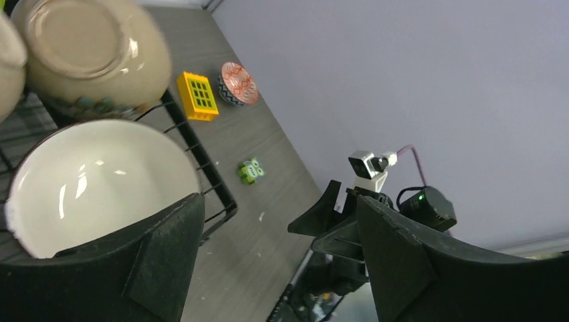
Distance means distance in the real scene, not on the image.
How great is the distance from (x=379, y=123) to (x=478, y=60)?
25.6 centimetres

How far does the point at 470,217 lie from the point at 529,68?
0.39 meters

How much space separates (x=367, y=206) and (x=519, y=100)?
71.3 centimetres

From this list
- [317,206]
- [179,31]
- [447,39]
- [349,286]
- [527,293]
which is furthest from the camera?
[179,31]

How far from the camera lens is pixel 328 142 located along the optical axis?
86.7 centimetres

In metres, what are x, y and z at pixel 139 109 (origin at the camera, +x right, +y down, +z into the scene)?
(-0.128, -0.047, 0.254)

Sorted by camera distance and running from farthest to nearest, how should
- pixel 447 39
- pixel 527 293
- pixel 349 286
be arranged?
pixel 447 39 → pixel 349 286 → pixel 527 293

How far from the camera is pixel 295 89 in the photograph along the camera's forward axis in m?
0.84

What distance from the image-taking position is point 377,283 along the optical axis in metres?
0.11

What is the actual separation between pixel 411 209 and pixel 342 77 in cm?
45.2

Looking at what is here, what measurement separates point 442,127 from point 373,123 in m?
0.17

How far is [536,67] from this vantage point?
0.60 meters

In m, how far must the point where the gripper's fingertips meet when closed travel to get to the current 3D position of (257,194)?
0.54

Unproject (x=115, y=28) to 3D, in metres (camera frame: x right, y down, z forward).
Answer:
(-0.120, -0.095, 0.203)

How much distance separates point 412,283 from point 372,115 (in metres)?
0.74

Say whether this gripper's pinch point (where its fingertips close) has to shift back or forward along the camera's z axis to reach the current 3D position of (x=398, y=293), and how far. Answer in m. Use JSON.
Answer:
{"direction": "back", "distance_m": 0.056}

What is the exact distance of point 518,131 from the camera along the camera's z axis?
65.3 cm

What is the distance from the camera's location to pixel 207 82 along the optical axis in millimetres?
657

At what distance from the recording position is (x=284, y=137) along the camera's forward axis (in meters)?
0.87

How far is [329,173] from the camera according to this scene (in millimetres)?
904

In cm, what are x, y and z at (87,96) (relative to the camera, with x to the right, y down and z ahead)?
(-14.7, -4.9, 21.4)

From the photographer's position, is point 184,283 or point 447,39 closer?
point 184,283

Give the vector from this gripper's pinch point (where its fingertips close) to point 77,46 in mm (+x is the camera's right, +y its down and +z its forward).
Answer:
(-137, -96, 44)

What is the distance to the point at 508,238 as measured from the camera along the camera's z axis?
29.78 inches

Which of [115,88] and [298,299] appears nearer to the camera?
[115,88]

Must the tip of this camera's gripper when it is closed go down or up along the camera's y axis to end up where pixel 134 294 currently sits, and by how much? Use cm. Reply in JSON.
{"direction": "down", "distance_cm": 1.8}

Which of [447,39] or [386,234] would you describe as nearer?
[386,234]
